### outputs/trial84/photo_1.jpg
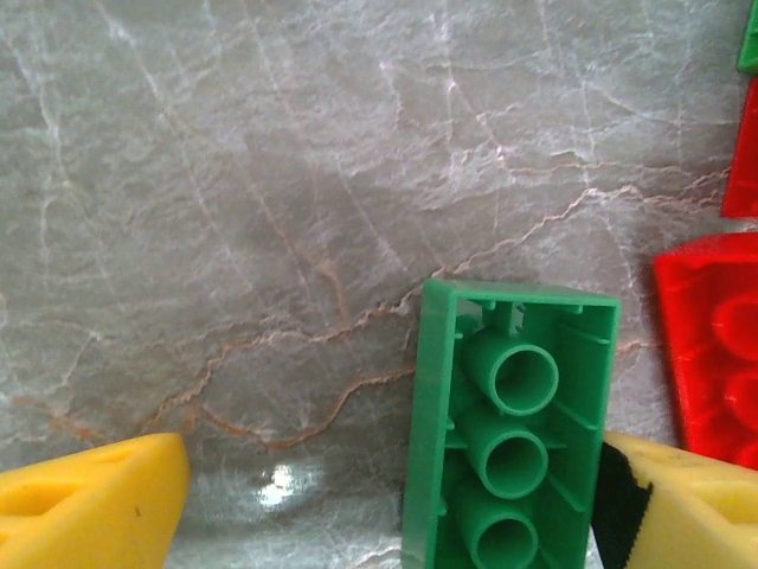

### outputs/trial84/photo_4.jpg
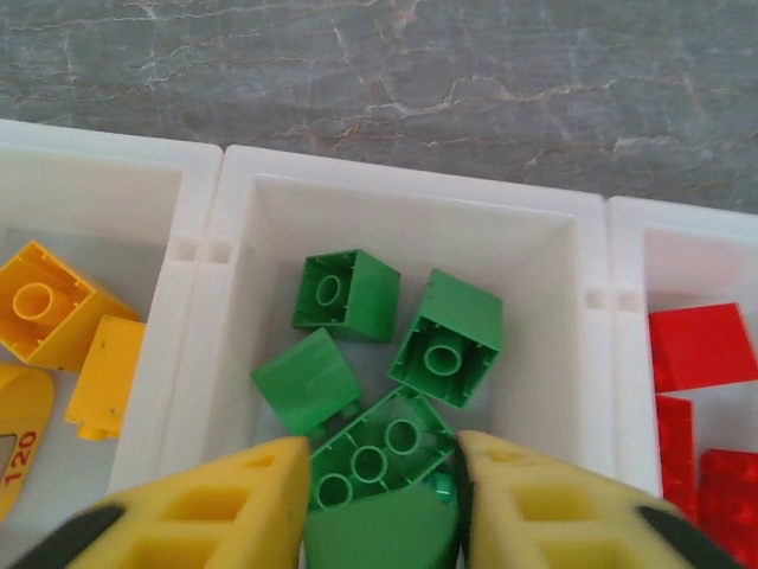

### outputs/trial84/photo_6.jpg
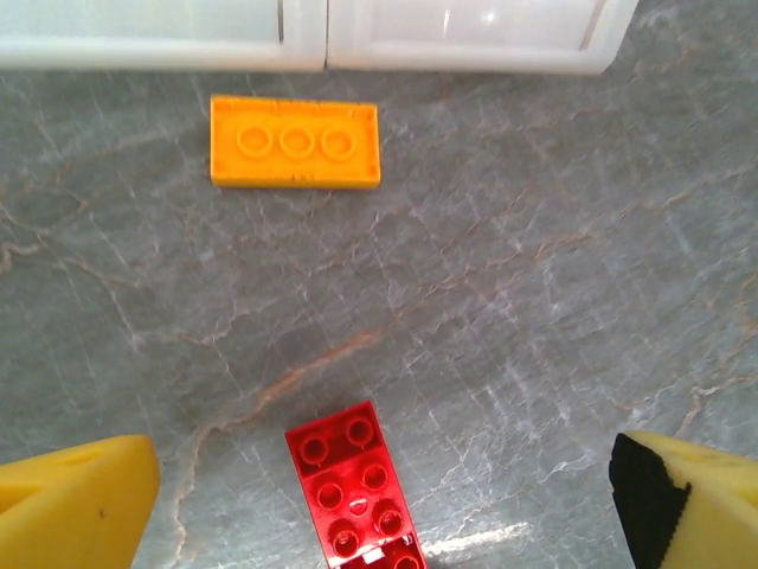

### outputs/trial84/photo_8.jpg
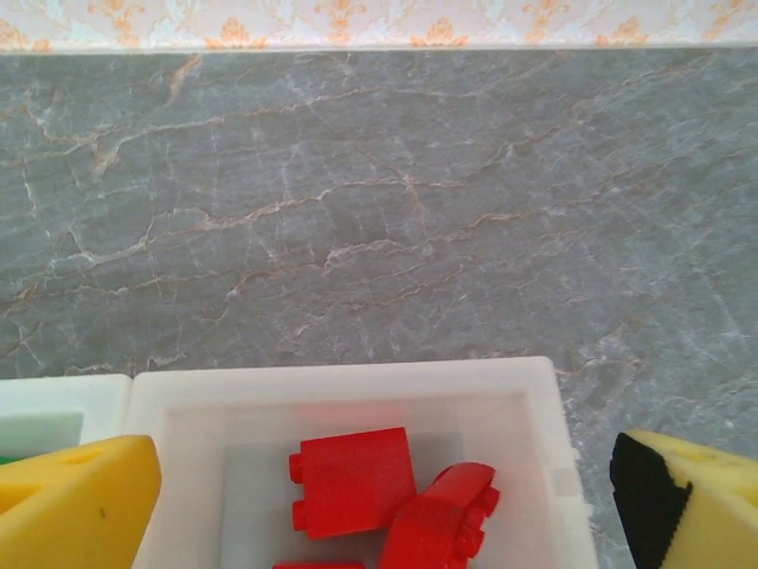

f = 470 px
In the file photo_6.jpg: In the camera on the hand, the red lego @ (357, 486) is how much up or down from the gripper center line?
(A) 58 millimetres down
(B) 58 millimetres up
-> A
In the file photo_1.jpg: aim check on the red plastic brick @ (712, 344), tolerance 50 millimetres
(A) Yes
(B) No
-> B
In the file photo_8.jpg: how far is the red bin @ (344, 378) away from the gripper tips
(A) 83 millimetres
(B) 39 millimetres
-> B
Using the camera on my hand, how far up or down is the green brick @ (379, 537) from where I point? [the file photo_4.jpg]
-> 11 millimetres down
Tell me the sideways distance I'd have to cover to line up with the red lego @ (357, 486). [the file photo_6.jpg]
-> 7 millimetres to the left
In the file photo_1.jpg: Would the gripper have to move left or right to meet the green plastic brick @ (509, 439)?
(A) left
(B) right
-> B
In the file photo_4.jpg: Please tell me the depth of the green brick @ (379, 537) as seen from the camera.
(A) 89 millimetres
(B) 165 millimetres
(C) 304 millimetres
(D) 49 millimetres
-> A
